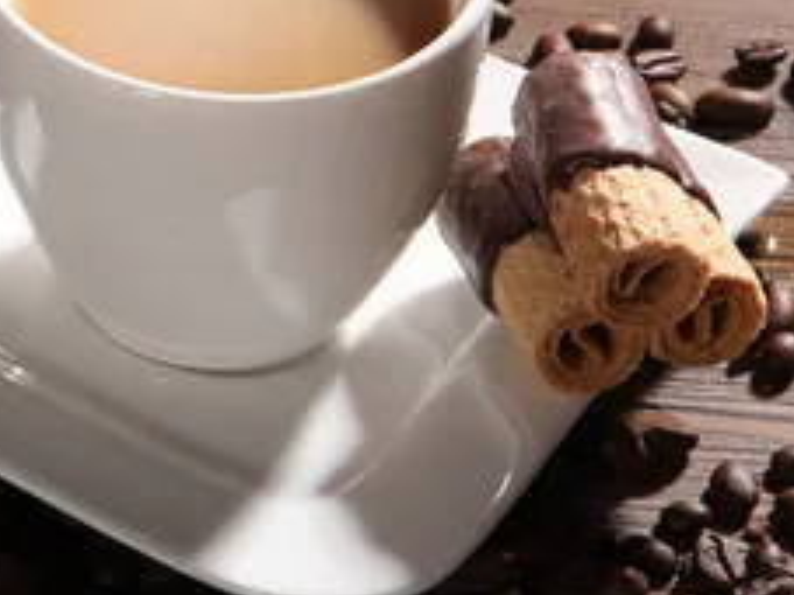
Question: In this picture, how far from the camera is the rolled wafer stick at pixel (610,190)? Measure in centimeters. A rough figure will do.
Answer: Estimated at 67 cm.

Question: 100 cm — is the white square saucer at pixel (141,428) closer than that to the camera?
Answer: Yep

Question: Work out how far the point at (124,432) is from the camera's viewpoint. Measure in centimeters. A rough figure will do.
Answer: Its depth is about 69 cm.

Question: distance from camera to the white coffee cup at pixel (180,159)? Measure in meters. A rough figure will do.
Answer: Roughly 0.66 m from the viewpoint.

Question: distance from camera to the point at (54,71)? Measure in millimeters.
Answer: 664 mm or so.

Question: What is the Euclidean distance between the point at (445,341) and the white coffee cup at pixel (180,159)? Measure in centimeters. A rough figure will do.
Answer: approx 7 cm

